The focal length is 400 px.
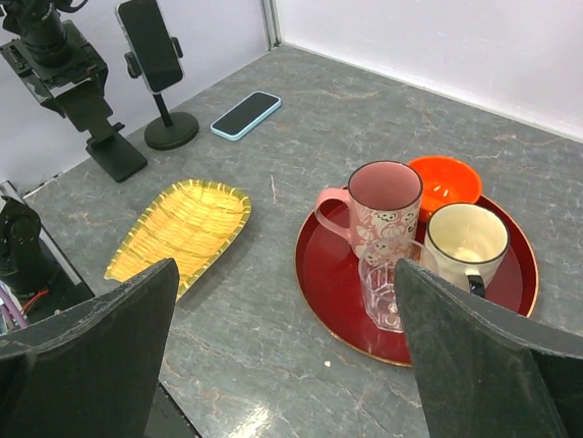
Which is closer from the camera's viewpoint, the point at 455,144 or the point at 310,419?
the point at 310,419

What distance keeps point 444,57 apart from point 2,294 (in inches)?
33.80

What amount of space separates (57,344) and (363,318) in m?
0.445

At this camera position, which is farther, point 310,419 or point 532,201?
point 532,201

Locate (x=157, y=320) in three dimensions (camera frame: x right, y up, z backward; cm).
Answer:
(-4.3, -3.2, -12.6)

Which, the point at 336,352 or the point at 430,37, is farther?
the point at 430,37

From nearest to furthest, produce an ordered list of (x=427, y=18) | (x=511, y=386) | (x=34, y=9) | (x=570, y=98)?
(x=511, y=386) → (x=34, y=9) → (x=570, y=98) → (x=427, y=18)

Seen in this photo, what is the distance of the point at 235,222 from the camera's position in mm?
600

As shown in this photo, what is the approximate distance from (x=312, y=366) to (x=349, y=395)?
0.052m

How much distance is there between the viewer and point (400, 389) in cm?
43.4

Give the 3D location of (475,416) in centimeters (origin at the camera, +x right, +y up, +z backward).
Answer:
(4.0, -4.3, -8.6)

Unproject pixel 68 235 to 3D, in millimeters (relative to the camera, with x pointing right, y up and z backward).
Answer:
(-373, -28, -659)

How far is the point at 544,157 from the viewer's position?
0.636 meters

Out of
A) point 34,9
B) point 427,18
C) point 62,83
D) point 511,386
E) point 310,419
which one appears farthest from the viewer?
point 427,18

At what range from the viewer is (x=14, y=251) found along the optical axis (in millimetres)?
505

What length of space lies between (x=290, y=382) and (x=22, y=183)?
2.324 ft

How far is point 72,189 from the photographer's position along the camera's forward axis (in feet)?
2.423

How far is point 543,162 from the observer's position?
0.629 metres

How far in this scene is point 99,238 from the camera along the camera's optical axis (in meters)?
0.644

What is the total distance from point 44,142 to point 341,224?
638mm

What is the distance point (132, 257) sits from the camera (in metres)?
0.575

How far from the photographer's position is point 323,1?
895 mm

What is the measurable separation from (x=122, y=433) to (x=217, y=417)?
0.378 m
